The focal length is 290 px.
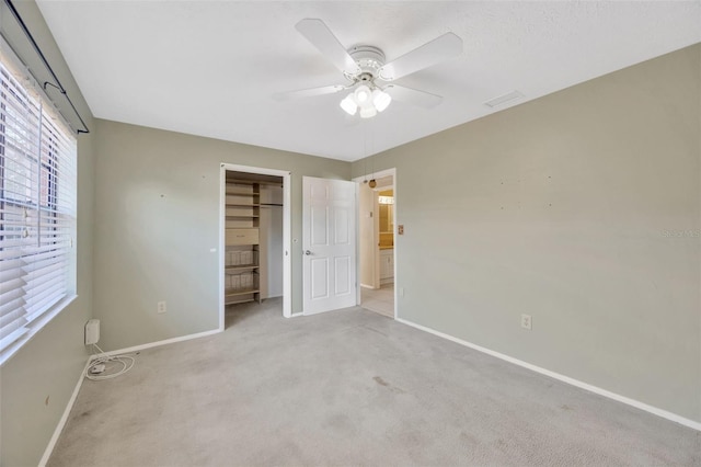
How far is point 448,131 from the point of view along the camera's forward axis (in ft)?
10.7

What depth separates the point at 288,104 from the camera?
2.61m

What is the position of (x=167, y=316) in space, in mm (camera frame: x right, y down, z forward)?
(-2033, 916, 3184)

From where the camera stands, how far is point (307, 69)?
204cm

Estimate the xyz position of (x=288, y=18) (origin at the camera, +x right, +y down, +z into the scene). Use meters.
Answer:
(-0.34, -1.17, 1.56)

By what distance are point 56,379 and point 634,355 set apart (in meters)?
3.83

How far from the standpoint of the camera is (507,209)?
2746mm

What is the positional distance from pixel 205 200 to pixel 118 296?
1.31 metres

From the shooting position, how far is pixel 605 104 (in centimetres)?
215

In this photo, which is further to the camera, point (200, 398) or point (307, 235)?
point (307, 235)

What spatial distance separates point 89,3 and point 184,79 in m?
0.70

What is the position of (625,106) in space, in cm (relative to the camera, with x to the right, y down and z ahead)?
(197, -90, 205)

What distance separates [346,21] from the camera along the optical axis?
1579 mm

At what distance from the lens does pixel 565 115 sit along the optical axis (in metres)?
2.35

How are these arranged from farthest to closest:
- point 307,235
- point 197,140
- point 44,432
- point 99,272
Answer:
point 307,235 > point 197,140 > point 99,272 > point 44,432

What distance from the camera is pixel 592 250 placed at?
2232mm

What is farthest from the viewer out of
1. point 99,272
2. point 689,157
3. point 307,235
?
point 307,235

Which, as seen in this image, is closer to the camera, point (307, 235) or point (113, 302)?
point (113, 302)

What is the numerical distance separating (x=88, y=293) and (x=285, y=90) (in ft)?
8.33

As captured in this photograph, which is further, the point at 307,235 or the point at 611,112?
the point at 307,235

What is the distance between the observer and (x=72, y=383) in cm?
210

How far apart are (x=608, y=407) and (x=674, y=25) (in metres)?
2.43

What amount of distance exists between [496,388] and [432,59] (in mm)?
2395
